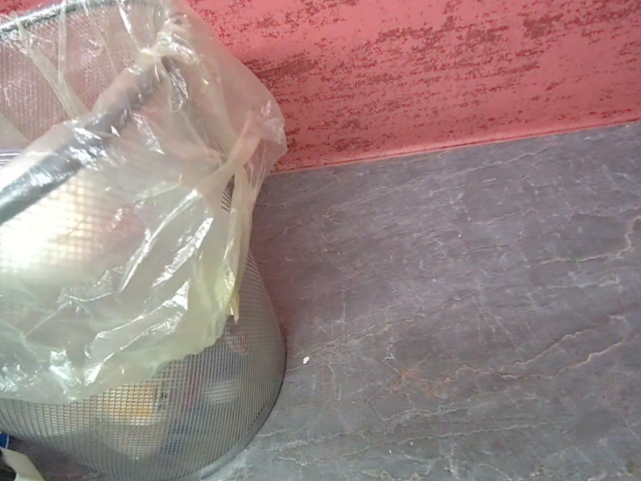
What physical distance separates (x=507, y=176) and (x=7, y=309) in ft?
1.612

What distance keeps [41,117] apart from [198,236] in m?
0.260

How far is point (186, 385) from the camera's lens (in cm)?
27.3

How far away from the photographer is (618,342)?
0.350m

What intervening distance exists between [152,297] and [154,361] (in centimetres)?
3.0

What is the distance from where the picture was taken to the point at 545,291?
0.394 meters

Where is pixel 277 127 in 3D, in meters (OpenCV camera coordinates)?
(-0.029, -0.067, 0.278)

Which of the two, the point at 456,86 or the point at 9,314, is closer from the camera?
the point at 9,314

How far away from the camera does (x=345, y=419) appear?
35.1 cm

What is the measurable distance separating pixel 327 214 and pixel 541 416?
1.008 feet

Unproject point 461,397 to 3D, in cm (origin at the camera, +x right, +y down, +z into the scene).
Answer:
(11.7, 12.3, 34.5)

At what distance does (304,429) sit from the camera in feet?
1.158

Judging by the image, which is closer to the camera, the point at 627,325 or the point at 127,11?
the point at 127,11

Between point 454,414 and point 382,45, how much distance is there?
379 millimetres

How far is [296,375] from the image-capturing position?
38.9 centimetres

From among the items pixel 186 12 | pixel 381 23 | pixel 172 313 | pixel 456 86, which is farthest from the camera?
pixel 456 86

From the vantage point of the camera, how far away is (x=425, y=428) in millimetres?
334

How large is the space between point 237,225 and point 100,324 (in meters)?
0.096

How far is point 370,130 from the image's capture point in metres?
0.579

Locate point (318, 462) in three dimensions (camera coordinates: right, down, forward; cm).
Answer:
(-0.3, 17.2, 33.1)

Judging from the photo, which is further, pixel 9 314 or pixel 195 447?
pixel 195 447

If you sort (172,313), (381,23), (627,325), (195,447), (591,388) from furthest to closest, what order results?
(381,23), (627,325), (591,388), (195,447), (172,313)

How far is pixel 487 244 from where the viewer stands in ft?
1.458
